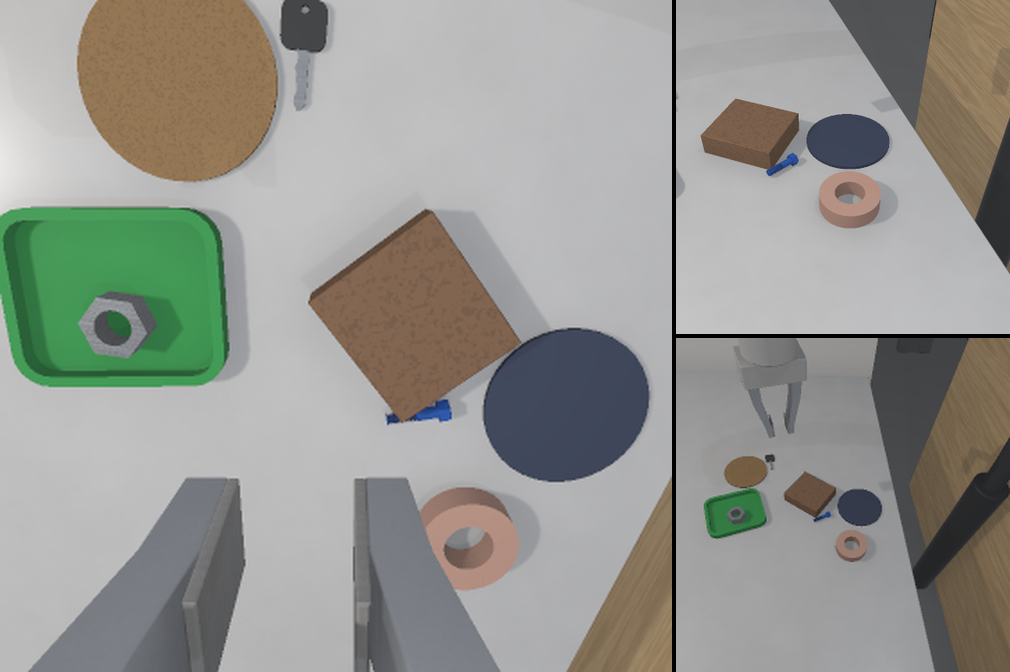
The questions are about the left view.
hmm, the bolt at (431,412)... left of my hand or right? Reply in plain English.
Right, judging by the image.
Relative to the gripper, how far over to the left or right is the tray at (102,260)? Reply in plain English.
Close to 12.7 cm to the left.
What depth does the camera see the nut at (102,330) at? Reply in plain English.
About 29.0 cm from the camera.
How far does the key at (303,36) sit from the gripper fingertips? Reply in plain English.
The key at (303,36) is 24.2 cm away.
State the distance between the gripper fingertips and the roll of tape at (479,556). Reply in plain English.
Around 27.5 cm, I'd say.
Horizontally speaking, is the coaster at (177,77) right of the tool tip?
no
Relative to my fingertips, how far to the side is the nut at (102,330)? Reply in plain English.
Maybe 12.9 cm to the left.
